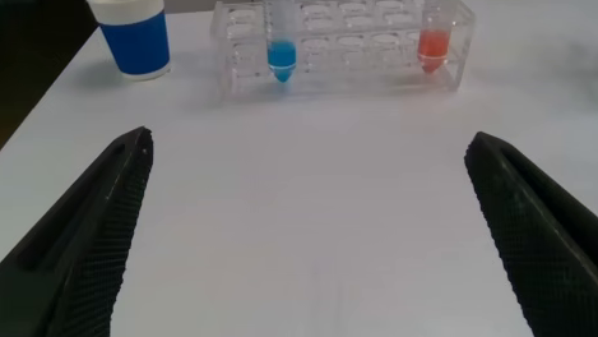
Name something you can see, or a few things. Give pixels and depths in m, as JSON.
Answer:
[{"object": "blue-banded cup", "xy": [131, 27], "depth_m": 0.401}]

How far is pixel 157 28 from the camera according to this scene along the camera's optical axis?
1.377 ft

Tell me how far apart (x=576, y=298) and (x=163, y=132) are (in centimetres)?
35.4

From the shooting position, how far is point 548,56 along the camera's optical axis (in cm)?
46.1

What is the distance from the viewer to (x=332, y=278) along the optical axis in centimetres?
26.3

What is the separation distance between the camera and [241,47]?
1.269ft

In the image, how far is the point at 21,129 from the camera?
0.39 m

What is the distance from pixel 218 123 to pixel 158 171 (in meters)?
0.08

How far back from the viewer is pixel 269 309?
248 mm

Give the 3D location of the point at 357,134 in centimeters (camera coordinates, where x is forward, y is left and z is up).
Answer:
(36.9, -5.1, 3.0)

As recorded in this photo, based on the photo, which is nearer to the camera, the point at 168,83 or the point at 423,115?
the point at 423,115

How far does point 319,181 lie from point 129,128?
0.19m

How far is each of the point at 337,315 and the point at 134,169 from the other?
178 mm

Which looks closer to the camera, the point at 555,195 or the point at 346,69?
the point at 555,195

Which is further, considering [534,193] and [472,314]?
[472,314]

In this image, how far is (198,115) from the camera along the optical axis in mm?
397

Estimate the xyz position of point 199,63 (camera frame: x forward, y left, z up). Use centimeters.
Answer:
(47.5, 11.7, 12.4)

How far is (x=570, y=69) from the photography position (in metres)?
0.44
